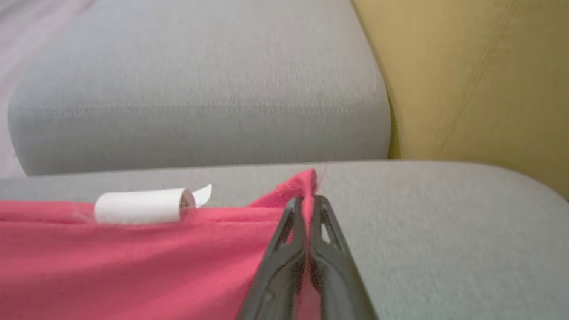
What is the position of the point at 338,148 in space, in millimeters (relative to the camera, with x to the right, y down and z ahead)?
(77, -17, 421)

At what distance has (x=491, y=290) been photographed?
185 millimetres

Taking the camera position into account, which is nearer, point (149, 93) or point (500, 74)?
point (500, 74)

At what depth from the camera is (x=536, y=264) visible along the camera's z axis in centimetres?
20.2

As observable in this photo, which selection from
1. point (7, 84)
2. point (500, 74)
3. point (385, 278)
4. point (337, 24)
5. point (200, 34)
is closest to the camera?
point (385, 278)

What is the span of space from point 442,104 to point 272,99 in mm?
215

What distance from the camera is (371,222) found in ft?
0.749

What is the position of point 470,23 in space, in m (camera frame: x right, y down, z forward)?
(0.191, -0.141, 0.301)

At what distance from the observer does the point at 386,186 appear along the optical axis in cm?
26.5

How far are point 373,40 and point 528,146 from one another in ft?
1.076

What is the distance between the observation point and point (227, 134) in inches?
16.04

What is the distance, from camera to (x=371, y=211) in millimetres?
237

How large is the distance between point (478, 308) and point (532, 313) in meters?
0.038

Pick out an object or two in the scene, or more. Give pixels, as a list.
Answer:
- rolled white tag (139,206)
- red hem (98,279)

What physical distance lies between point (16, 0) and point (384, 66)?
2072mm

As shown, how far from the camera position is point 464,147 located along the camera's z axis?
1.209 feet

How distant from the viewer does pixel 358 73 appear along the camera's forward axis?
0.445 metres

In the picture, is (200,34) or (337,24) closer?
(200,34)
